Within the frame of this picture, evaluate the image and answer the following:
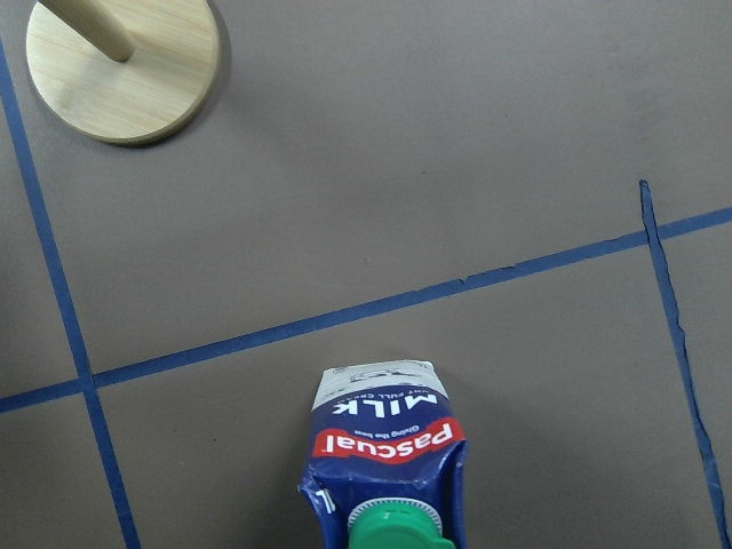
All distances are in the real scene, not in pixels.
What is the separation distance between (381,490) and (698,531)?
12.40 inches

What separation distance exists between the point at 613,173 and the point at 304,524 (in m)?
0.321

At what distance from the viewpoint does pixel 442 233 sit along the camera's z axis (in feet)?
1.193

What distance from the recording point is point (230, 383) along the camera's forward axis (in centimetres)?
36.4

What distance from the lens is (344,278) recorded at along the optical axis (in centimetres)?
36.3

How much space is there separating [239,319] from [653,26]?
1.137 ft

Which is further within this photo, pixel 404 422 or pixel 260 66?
pixel 260 66

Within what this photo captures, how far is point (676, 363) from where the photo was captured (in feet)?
1.205

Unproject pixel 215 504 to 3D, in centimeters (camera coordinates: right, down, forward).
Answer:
(-10.4, 15.7, 36.6)

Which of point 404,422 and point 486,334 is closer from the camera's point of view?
point 404,422

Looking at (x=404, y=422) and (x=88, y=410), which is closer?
(x=404, y=422)

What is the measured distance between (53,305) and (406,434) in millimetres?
279

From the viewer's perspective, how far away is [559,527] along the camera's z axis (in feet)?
1.211

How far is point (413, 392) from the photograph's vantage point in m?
0.241

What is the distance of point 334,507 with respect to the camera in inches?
7.12

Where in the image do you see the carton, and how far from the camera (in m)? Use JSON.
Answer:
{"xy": [387, 458], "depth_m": 0.194}

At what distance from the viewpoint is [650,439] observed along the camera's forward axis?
36.8 cm

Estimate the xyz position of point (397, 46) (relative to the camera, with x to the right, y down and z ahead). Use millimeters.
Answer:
(21, -157, 360)
